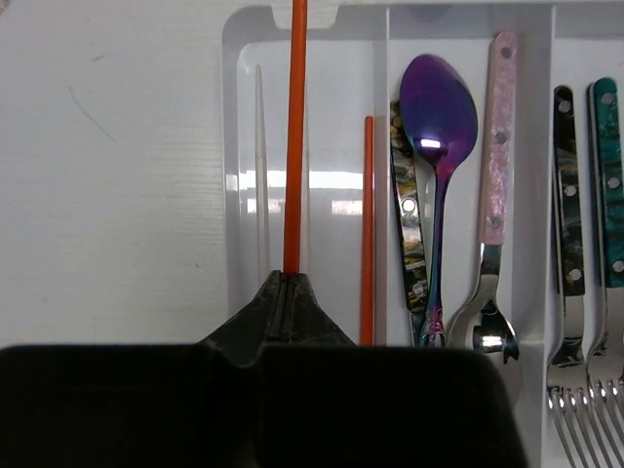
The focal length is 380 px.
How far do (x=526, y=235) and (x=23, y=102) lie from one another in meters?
0.29

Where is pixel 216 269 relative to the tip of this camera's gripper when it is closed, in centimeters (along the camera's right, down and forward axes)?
(-4.5, 0.2, 7.2)

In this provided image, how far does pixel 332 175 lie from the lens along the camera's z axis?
21.5 cm

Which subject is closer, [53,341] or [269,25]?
[269,25]

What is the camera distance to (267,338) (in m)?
0.08

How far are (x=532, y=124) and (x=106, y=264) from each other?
0.25 metres

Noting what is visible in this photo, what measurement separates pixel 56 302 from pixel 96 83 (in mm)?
129

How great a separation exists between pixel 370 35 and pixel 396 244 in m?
0.12

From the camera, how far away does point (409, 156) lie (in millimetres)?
206

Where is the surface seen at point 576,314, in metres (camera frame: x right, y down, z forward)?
(0.153, 0.043, 0.212)

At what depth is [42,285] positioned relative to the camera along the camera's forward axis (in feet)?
0.73

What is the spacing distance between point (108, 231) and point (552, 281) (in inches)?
9.97

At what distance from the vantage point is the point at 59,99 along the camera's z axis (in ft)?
0.71

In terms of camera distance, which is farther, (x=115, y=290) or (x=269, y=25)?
(x=115, y=290)

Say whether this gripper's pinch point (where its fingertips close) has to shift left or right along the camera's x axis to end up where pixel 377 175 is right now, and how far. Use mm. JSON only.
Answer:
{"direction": "right", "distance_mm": 45}

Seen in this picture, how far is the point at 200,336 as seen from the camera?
22.4 cm

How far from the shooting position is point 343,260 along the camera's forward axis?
218mm

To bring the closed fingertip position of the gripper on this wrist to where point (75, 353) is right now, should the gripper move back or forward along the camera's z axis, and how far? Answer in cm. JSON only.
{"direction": "back", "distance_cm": 11.6}

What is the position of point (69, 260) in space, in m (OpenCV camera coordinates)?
(-0.137, 0.013, 0.221)

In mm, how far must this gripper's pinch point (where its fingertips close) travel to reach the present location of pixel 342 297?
77

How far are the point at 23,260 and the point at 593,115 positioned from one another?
0.33 m

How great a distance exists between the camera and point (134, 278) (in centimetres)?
22.2

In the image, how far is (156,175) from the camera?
218mm

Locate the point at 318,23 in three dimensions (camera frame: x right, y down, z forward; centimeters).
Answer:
(0.7, -11.4, 20.2)
